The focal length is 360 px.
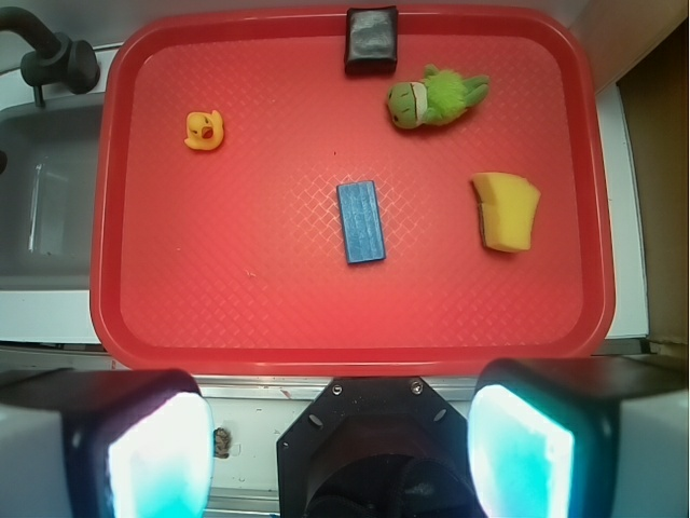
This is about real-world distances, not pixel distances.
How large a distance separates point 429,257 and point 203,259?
0.591 ft

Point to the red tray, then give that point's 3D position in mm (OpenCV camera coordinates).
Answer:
[323,351], at (-3, 67, 273)

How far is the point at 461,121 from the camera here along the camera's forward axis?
29.0 centimetres

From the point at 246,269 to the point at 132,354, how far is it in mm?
109

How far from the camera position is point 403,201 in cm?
28.6

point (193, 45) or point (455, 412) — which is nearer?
point (455, 412)

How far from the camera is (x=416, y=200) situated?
28.6 cm

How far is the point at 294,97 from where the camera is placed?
0.294 meters

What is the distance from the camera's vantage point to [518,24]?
0.283 meters

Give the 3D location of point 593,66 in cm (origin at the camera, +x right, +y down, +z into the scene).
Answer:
(21.9, -16.3, 26.9)

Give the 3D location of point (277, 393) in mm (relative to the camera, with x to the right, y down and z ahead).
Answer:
(-38, 99, 271)

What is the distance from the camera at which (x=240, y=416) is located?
272 mm

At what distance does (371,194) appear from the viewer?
0.888ft

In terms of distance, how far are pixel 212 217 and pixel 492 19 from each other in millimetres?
286

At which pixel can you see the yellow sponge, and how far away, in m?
[507, 212], 0.251 m

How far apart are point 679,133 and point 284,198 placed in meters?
0.302

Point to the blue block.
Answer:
[361,221]

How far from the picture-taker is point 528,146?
11.25 inches
